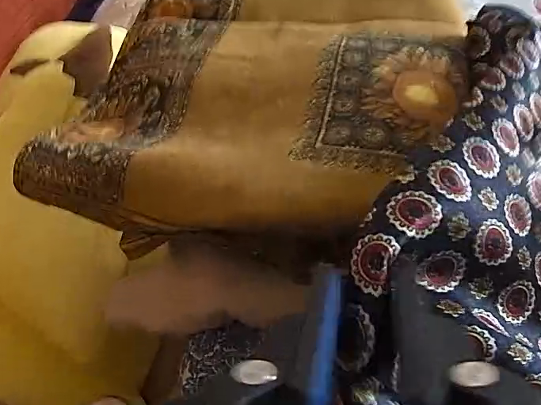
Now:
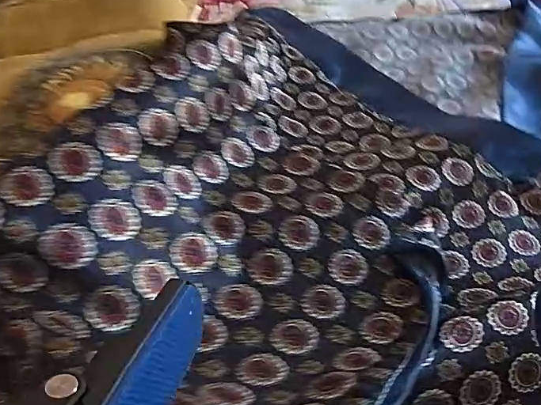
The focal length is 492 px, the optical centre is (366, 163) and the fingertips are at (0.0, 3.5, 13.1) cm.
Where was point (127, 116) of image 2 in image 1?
[504, 112]
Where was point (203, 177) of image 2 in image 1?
out of view
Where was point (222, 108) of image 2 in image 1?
out of view
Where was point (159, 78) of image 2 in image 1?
[509, 76]
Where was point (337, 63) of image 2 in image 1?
out of view
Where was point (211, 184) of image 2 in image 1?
out of view
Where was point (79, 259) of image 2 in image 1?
[504, 255]
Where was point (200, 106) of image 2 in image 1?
[540, 101]
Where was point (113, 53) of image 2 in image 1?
[429, 44]
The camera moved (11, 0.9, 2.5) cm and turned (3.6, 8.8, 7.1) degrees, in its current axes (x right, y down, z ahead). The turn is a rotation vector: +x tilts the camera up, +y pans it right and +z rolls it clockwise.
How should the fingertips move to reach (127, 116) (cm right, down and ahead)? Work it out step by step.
Same point in image 1: (504, 112)
Lens distortion: too large to triangulate
Depth ≈ 18.3 cm
Right of the camera ≈ -9.7 cm
Down from the camera ≈ -1.9 cm
From the fingertips = (right, down, depth) - fingertips = (-9.7, -1.9, 18.3) - (0.0, 3.5, 13.1) = (-9.7, -5.4, 5.2) cm
Is that point where the fingertips would close? no
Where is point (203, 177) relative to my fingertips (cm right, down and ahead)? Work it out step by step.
Same point in image 1: out of view, so can't triangulate
Depth ≈ 19.9 cm
Right of the camera ≈ -6.8 cm
Down from the camera ≈ 0.6 cm
From the fingertips = (right, down, depth) - fingertips = (-6.8, 0.6, 19.9) - (0.0, 3.5, 13.1) = (-6.8, -2.9, 6.8) cm
Is that point where the fingertips would close? no
